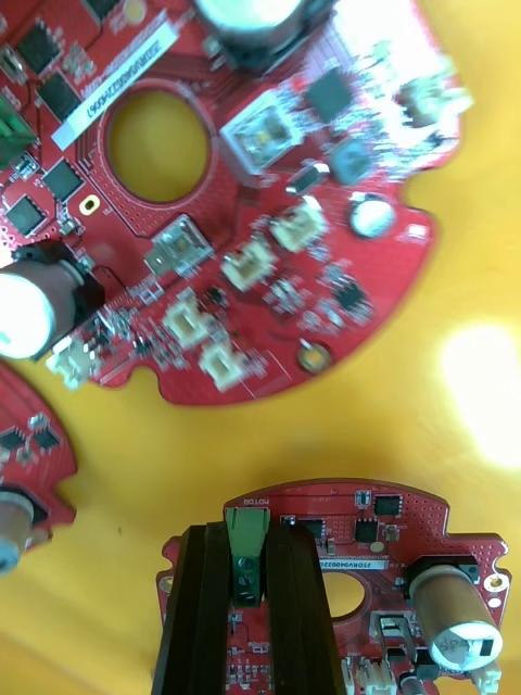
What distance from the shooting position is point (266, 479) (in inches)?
5.09

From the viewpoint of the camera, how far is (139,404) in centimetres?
11.3

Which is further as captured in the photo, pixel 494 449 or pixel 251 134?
pixel 494 449

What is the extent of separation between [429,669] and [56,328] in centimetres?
12.3

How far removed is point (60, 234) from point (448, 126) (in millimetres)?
71

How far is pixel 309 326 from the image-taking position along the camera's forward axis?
8.5 cm

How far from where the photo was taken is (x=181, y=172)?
0.082 metres

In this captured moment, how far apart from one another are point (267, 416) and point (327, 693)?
6.2cm

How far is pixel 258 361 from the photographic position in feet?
0.292

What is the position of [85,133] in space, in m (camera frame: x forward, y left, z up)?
(0.074, 0.029, 0.036)

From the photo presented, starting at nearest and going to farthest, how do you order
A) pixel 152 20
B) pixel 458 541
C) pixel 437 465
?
pixel 152 20
pixel 458 541
pixel 437 465

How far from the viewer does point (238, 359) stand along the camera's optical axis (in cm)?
8.5

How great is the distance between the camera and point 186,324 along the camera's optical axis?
3.16 inches

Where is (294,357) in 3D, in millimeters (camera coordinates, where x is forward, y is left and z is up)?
(88, -9, -4)

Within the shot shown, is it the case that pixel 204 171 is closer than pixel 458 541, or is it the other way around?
pixel 204 171

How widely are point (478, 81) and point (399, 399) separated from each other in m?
0.073

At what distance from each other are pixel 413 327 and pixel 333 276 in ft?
0.111

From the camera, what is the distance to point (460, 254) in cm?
9.4

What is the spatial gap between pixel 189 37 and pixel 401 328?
0.074m

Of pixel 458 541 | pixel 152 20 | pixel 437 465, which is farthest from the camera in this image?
pixel 437 465

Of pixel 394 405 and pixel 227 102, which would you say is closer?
pixel 227 102

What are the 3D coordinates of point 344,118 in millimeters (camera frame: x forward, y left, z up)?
(70, -16, 36)

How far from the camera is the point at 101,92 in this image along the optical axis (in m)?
0.072
